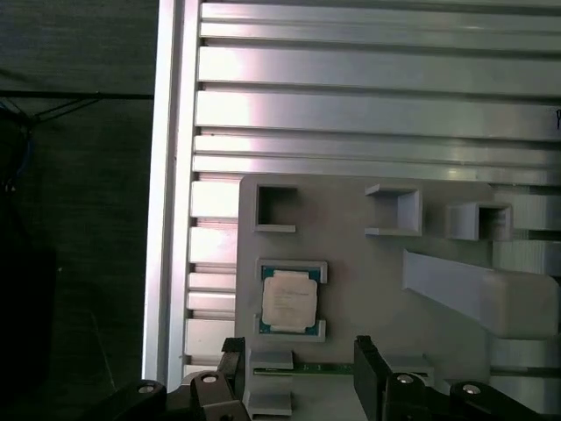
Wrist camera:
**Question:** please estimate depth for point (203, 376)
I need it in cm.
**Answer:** That's 11 cm.

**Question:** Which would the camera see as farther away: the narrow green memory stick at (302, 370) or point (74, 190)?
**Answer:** I think point (74, 190).

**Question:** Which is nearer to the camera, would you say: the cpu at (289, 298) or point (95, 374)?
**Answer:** The nearer one is the cpu at (289, 298).

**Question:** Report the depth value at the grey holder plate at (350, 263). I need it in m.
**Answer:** Depth: 0.30 m.

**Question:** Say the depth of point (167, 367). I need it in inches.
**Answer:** Somewhere near 12 in.

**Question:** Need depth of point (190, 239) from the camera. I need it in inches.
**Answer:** 12 in, roughly.

